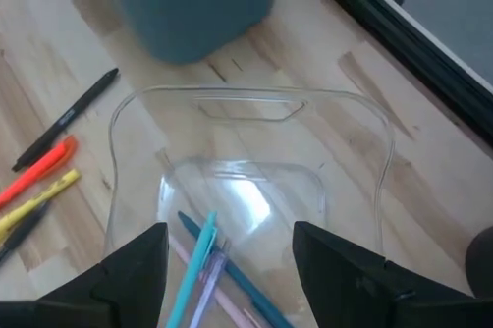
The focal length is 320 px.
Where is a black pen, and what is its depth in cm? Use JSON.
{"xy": [40, 146], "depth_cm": 31.6}
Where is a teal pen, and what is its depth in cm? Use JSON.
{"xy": [261, 302], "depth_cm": 25.5}
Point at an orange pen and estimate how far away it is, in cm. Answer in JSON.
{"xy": [56, 157], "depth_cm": 30.8}
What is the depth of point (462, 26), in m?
0.311
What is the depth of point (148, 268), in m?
0.079
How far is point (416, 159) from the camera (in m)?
0.281
